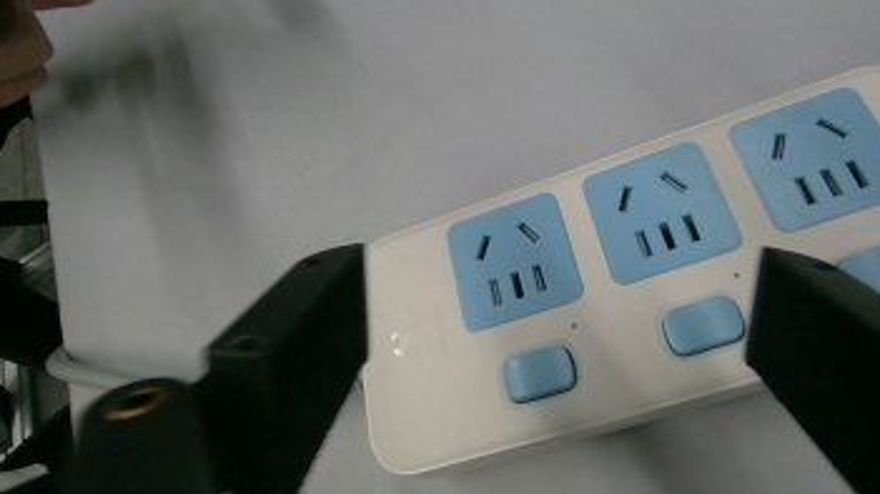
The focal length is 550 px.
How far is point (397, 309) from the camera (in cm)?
15.9
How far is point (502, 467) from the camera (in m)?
0.162
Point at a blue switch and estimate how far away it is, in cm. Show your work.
Position in the image: (537, 374)
Edges: (502, 383), (573, 365)
Size in pixels = sqrt((573 - 502)^2 + (383 - 365)^2) = 73 px
Actual size: about 1.9 cm
Distance from the camera = focal length * actual size / size in pixels = 550 * 1.9 / 73 = 14.3 cm
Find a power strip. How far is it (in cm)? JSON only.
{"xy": [675, 247], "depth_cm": 14.2}
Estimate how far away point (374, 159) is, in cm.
22.3
